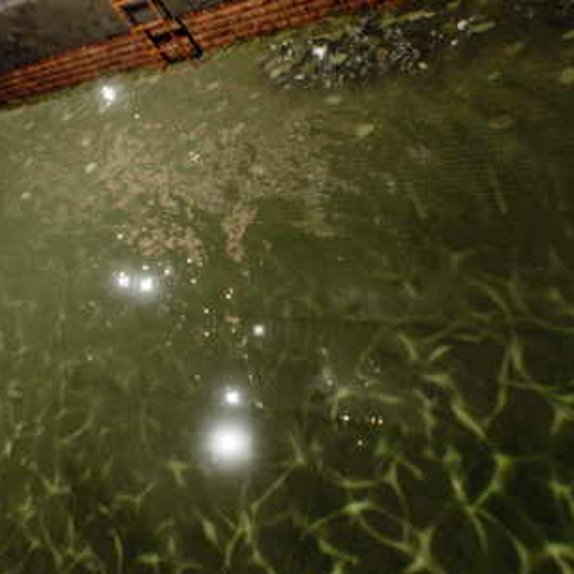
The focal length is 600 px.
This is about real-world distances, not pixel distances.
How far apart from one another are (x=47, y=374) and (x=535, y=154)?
845 cm

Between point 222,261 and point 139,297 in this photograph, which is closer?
point 222,261

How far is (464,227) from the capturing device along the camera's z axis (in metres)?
7.25

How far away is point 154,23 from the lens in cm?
572

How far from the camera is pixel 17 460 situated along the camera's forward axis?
982cm

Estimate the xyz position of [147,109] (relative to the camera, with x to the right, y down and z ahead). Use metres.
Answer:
(-1.77, -2.26, 7.22)

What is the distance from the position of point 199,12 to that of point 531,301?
15.7 feet

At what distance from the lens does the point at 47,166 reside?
359 inches

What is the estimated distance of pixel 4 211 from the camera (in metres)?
11.5

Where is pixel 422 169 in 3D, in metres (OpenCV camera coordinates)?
(1.53, -1.37, 6.82)

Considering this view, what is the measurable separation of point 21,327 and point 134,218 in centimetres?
356

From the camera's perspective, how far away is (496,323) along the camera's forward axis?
7.08 metres

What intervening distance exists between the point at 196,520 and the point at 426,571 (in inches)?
115

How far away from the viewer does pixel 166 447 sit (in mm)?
8786

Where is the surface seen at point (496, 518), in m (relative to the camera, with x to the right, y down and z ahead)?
(2.04, 2.22, 6.55)

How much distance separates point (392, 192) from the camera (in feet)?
24.0

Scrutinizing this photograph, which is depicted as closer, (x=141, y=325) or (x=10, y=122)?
(x=10, y=122)

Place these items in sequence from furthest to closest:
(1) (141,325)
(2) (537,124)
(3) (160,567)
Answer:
(1) (141,325) → (3) (160,567) → (2) (537,124)

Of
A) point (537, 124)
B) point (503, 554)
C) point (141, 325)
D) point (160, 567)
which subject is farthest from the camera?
point (141, 325)

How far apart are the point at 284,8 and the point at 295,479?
5352mm

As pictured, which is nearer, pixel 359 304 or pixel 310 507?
pixel 310 507

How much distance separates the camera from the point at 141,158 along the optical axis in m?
8.20

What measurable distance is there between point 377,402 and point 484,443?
49.8 inches
